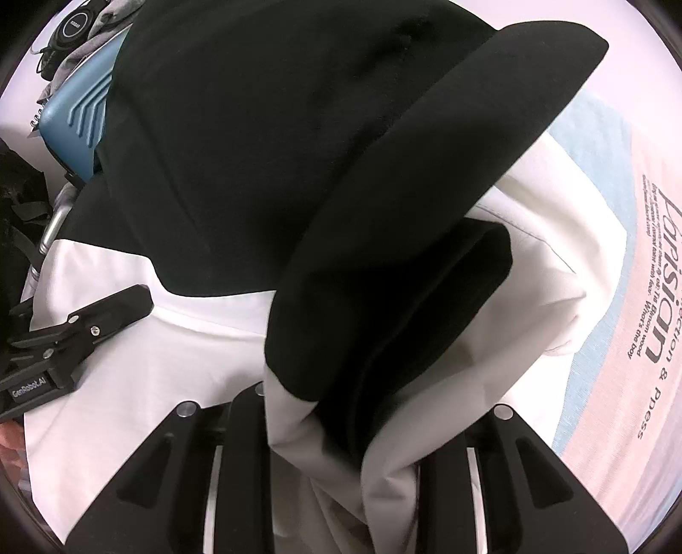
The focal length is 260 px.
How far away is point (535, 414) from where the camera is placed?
0.382ft

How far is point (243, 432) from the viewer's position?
6.5 cm

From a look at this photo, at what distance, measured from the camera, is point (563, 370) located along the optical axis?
123mm

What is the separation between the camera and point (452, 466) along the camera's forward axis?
52 millimetres

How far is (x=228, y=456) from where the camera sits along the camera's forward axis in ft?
0.180

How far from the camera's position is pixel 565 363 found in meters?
0.124
